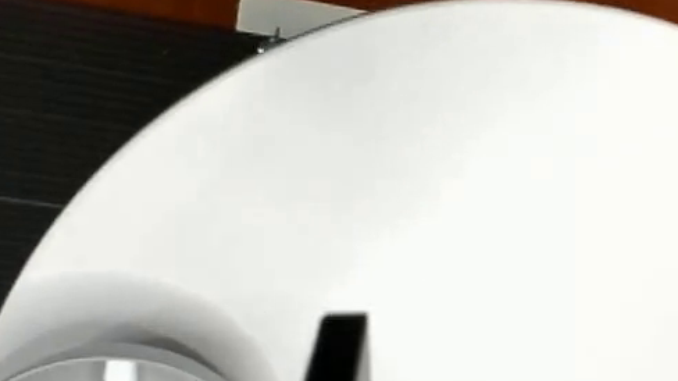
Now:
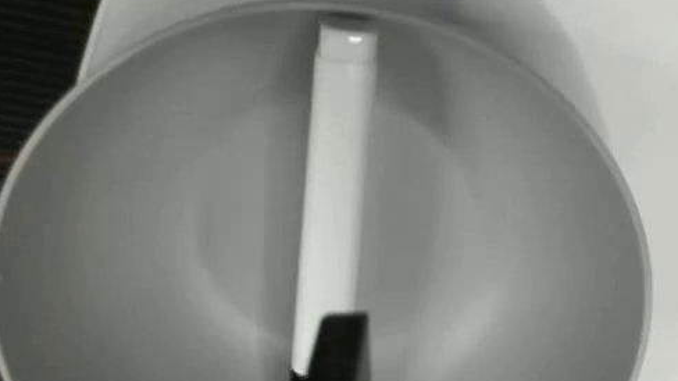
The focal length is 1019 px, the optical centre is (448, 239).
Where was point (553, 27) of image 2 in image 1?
[245, 340]
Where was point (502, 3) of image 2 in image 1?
[215, 330]
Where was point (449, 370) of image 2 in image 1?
out of view
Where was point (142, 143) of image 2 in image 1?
out of view
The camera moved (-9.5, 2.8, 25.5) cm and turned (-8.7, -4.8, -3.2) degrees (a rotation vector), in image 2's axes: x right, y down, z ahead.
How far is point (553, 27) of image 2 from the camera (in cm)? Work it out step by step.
Same point in image 1: (245, 340)
Lens distortion: small
With the camera's turn undone = (245, 340) rotated by (8.7, 4.8, 3.2) degrees = (332, 176)
Shift in x = 332 − 553 = -221 px
Pixels from centre = 332 − 448 = -116 px
Depth = (focal length × move right − pixels from centre × move ahead) ÷ shift = (1019 × (-9.5) − (-116) × 25.5) ÷ (-221) = (-9680.5 − (-2958)) ÷ (-221) = -6722.5 ÷ (-221) = 30.4 cm
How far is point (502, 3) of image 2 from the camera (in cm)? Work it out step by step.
Same point in image 1: (215, 330)
Lens distortion: small
With the camera's turn undone = (215, 330) rotated by (8.7, 4.8, 3.2) degrees = (303, 164)
Shift in x = 303 − 502 = -199 px
Pixels from centre = 303 − 448 = -145 px
Depth = (focal length × move right − pixels from centre × move ahead) ÷ shift = (1019 × (-9.5) − (-145) × 25.5) ÷ (-199) = (-9680.5 − (-3697.5)) ÷ (-199) = -5983 ÷ (-199) = 30.1 cm
